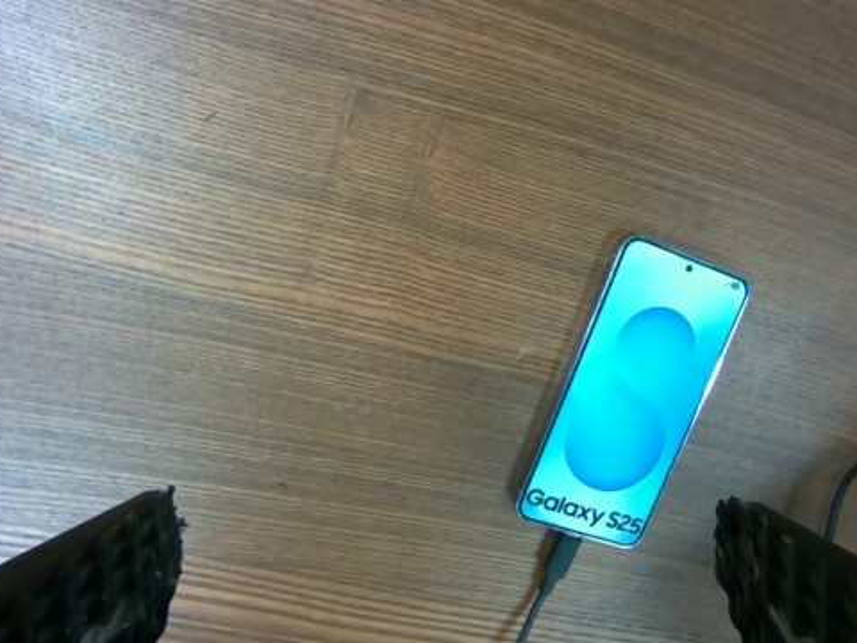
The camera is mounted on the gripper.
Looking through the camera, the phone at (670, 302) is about 27 centimetres away.
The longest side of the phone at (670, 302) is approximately 15 centimetres.
